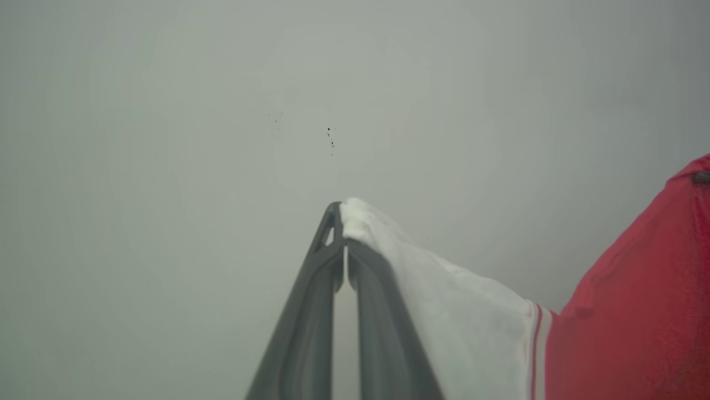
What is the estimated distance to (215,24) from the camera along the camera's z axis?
40.6cm

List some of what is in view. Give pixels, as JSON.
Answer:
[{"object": "sleeve", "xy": [444, 300]}]

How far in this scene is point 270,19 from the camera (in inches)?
16.39
